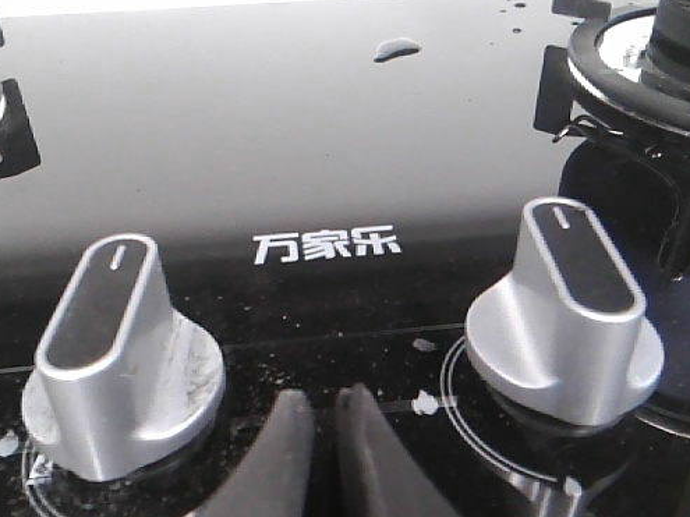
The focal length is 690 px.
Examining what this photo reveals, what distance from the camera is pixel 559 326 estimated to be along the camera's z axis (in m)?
0.14

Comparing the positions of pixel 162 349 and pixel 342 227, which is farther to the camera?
pixel 342 227

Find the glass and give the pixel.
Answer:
(397, 49)

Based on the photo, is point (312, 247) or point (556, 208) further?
point (312, 247)

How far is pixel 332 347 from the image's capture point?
0.19 meters

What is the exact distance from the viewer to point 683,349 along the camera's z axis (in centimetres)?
18.3

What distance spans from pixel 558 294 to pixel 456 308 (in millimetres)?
58

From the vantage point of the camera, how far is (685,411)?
0.17m

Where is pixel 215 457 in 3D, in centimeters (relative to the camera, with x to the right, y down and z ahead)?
(-3.0, 4.5, 15.7)

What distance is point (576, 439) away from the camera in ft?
0.53

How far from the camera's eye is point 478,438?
16.0 centimetres

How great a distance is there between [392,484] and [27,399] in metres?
0.10

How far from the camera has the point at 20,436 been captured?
0.16 metres

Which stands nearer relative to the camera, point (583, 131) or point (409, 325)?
point (409, 325)

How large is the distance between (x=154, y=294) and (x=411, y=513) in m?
0.09

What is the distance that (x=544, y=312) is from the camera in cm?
14.8

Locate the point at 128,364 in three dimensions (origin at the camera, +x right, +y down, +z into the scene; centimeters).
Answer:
(-4.0, 2.0, 12.8)

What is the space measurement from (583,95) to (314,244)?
0.529 ft
